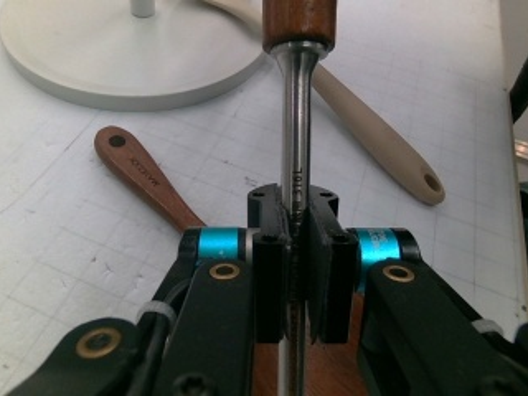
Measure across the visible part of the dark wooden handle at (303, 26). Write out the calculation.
Real size ~ 2.1 cm
Endpoints: (264, 26), (334, 26)
Size in the image = 334 - 264 = 70 px
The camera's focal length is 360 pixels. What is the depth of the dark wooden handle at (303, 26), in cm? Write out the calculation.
Distance from the camera = focal length * real size / size in the image = 360 * 2.1 / 70 = 10.8 cm
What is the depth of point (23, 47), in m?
0.247
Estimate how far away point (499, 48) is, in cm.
34.3
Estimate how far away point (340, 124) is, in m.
0.255
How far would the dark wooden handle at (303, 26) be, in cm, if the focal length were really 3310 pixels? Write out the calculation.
Distance from the camera = focal length * real size / size in the image = 3310 * 2.1 / 70 = 99.3 cm
